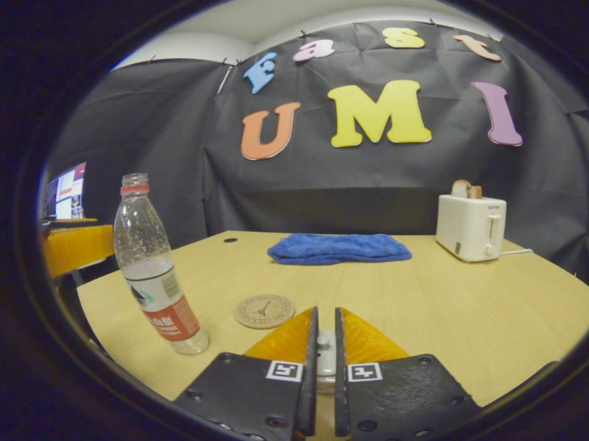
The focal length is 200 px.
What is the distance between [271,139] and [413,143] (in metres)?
0.587

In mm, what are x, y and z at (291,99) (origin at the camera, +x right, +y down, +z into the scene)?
(-47, -642, 770)

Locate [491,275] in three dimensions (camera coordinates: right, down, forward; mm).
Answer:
(375, 123, 224)

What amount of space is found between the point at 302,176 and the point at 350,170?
18.9cm

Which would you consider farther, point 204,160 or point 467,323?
point 204,160

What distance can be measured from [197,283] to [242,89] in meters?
1.201

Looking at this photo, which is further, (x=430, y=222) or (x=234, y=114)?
(x=234, y=114)

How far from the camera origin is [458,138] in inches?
16.41

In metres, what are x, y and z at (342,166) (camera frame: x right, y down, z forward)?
(0.162, -0.217, 0.662)

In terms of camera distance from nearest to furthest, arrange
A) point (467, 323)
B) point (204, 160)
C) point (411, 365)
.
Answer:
point (411, 365), point (467, 323), point (204, 160)

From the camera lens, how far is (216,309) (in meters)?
0.272

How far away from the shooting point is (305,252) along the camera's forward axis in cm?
46.9

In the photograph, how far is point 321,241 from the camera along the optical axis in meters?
0.544

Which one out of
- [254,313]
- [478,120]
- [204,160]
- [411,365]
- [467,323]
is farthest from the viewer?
[204,160]

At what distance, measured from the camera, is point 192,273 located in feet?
1.390

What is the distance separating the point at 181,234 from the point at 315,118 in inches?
33.91

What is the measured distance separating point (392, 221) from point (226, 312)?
1.896 ft

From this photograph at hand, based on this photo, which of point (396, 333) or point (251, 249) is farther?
point (251, 249)

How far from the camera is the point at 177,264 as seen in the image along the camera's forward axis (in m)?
0.491

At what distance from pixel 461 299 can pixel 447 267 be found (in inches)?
5.58

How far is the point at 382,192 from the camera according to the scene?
59.7 centimetres

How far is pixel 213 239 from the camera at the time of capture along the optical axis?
778mm

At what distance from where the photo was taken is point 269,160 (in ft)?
2.696
